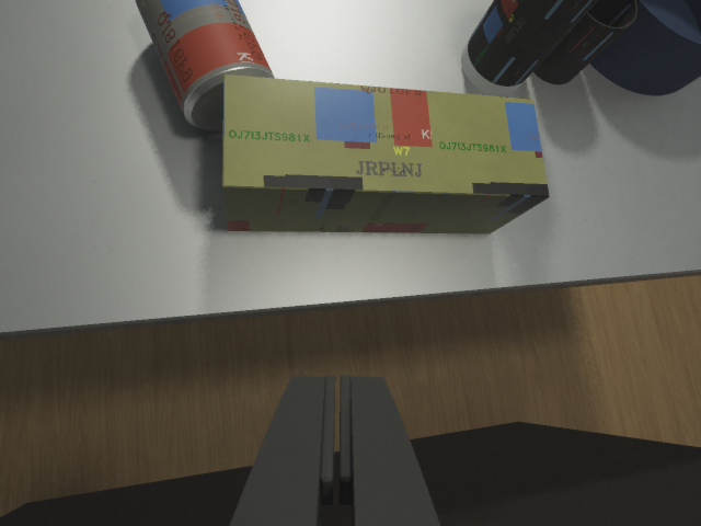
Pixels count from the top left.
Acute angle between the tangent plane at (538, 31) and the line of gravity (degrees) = 0
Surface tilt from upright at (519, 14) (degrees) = 0
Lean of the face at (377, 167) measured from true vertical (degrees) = 90
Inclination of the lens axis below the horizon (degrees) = 71
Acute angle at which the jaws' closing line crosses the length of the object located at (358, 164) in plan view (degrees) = 4
